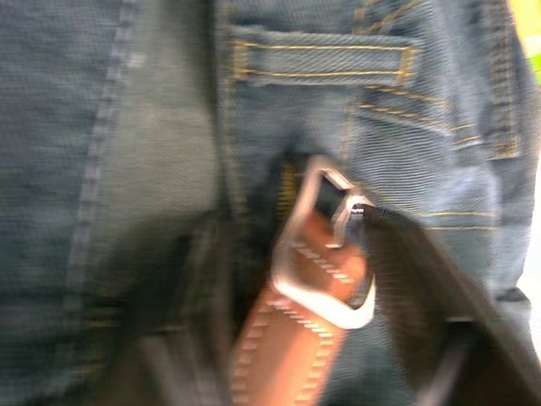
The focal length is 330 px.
1. How far does the small silver metal buckle at (325,245) lie from the point of view of this shot? Reply in plain English.
Estimated at 97 mm.
2. How much distance lies between pixel (407,244) and the small silver metal buckle at (325,245), point to point? Reply in plain English.
That's roughly 26 mm.
3. pixel (356,82) or pixel (407,244) nearer to camera
Reply in plain English.
Pixel (407,244) is nearer.
4. Estimate how far from the lens pixel (24,125) is. Reply in plain English.
Maybe 73 mm.
5. From the camera's point of view, is pixel (98,233) more than 200 mm away?
No.
6. Estimate the distance from the camera to pixel (128,194). Reply in plain English.
85 mm or so.
7. What distance separates pixel (19,63) from the camera? Reply in plain English.
73 mm, roughly.
